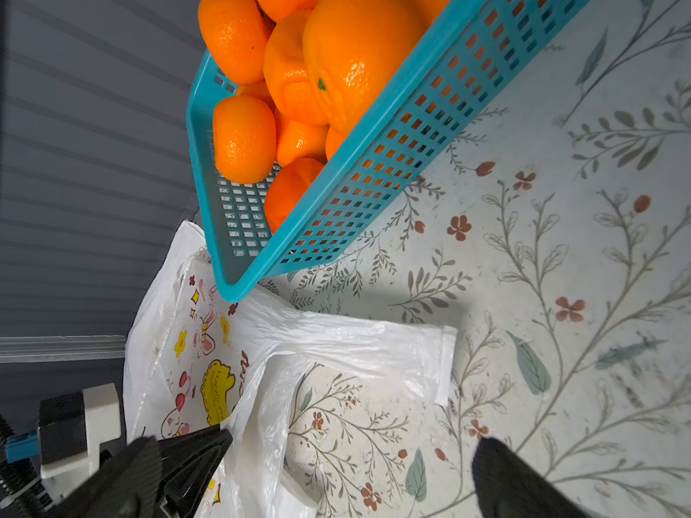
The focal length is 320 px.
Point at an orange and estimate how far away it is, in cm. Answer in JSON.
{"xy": [242, 120], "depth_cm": 28.1}
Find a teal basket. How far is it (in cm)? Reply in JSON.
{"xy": [492, 30], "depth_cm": 15.9}
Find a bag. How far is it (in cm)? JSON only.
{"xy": [203, 344], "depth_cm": 46.4}
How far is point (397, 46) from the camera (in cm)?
16.0
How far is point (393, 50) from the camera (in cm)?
16.0
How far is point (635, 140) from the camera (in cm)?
15.9
